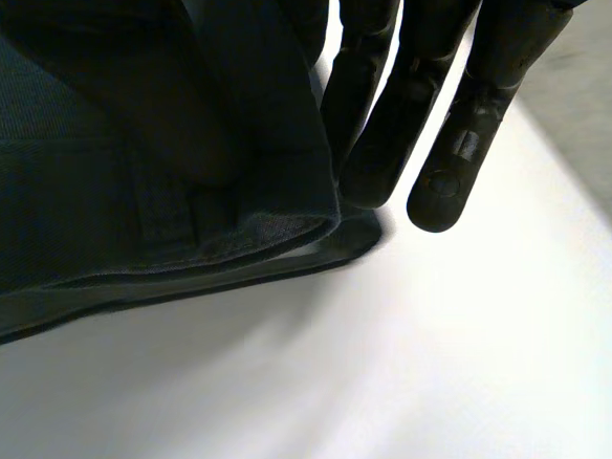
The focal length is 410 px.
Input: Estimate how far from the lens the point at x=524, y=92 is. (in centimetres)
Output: Approximately 57.2 centimetres.
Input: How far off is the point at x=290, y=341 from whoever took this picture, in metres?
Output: 0.256 metres from the camera.
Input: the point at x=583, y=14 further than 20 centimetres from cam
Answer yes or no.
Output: Yes
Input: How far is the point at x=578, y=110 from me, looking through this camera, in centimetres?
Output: 53.7 centimetres.
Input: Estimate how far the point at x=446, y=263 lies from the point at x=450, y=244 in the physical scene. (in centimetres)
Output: Just about 2.0 centimetres.
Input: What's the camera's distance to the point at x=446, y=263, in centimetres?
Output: The depth is 34.6 centimetres.
